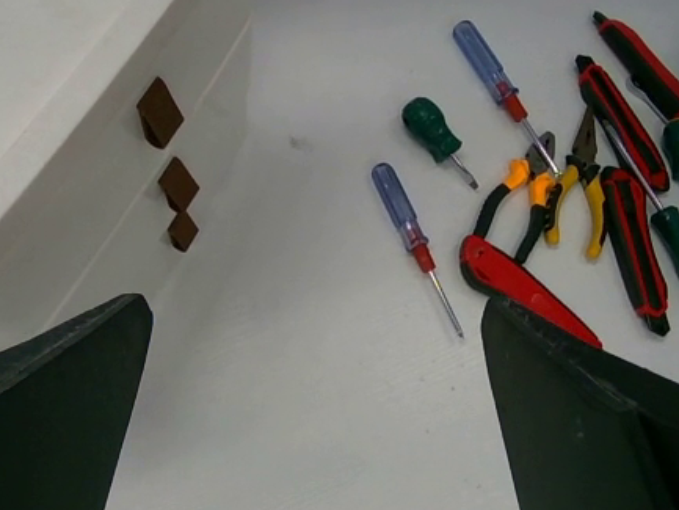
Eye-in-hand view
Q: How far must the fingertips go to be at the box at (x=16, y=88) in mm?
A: 185 mm
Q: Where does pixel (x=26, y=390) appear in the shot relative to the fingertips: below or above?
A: below
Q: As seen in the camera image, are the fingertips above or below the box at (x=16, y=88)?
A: below
